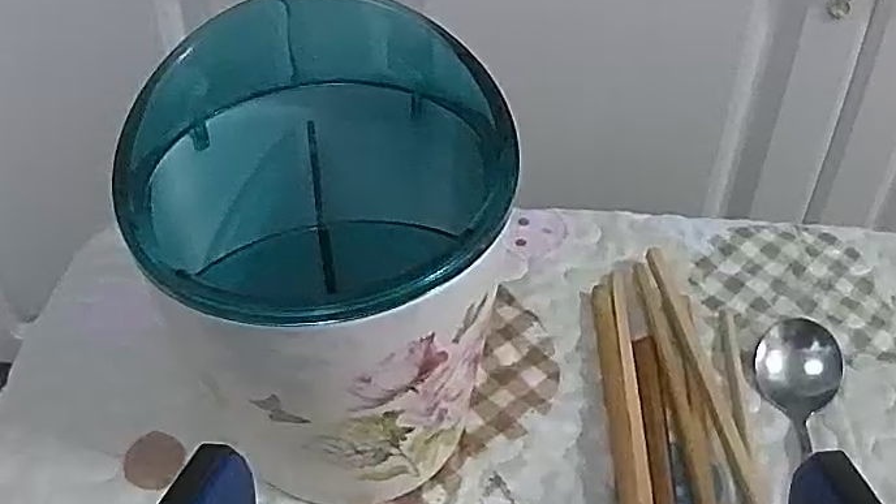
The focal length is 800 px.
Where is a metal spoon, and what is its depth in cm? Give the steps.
Location: (795, 358)
Endpoints: (769, 404), (843, 356)
Size in pixels = √((843 − 769)² + (404 − 356)²) = 88 px
Physical size ≈ 3.7 cm
Depth = focal length × physical size / size in pixels = 800 × 3.7 / 88 = 33.6 cm
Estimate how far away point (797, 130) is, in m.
0.639
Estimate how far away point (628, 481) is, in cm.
28.1
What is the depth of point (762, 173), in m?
0.671
